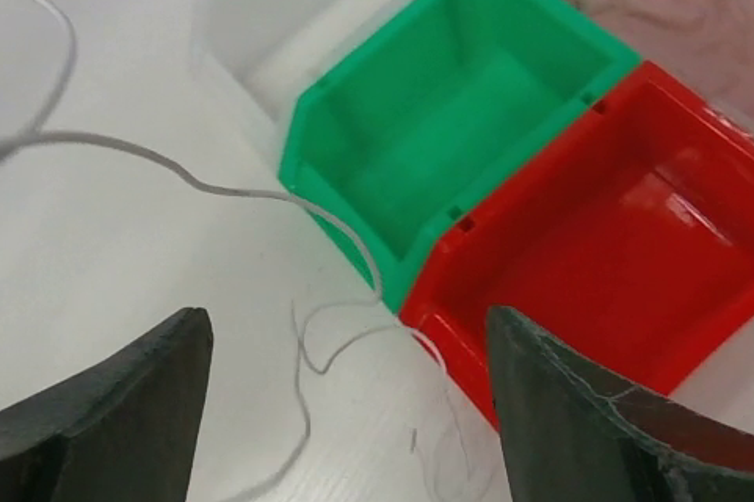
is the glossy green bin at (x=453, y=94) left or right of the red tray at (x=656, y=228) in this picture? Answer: left
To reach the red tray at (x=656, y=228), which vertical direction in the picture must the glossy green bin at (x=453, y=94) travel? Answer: down
